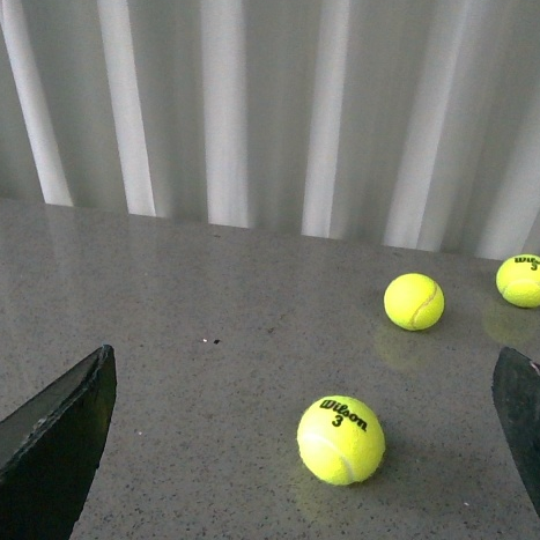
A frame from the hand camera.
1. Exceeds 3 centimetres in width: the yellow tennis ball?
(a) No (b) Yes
b
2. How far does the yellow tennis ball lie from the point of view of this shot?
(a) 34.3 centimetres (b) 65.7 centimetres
a
